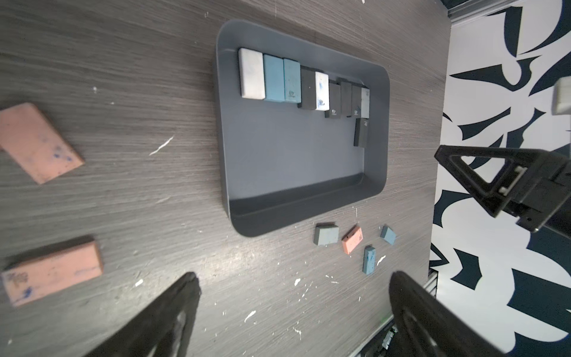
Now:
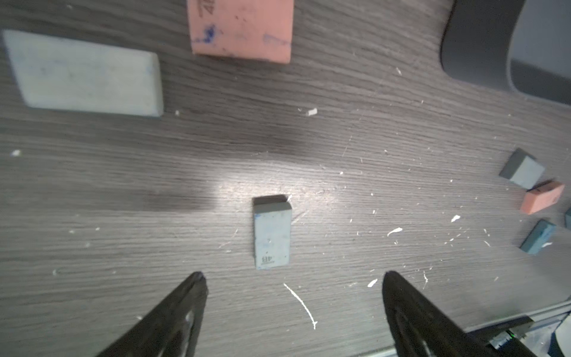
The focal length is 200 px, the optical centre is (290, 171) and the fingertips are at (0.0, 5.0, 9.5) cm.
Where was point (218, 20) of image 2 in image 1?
[33, 282]
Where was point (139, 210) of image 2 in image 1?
out of view
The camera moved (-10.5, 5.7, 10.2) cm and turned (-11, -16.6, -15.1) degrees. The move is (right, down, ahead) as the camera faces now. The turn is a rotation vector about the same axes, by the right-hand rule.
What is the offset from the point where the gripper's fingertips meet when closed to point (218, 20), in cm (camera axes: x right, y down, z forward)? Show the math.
In image 1: (33, 282)
Lens distortion: small, but non-square pixels can throw off triangulation
Depth by eye: about 8.5 cm
Right of the camera: about -3.1 cm
Down from the camera: about -6.1 cm
From the fingertips = (right, down, depth) - fingertips = (-3.1, -6.1, 8.5) - (0.0, 5.0, 9.5) = (-3.1, -11.1, -1.0) cm
Between the fingers? no
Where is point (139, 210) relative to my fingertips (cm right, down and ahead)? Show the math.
In image 1: out of view, so can't triangulate
Depth by eye: about 11.1 cm
Right of the camera: about -8.5 cm
Down from the camera: about 2.0 cm
From the fingertips = (right, down, depth) - fingertips = (-8.5, 2.0, 11.1) - (0.0, 5.0, 9.5) = (-8.5, -3.0, 1.6) cm
Between the fingers? no
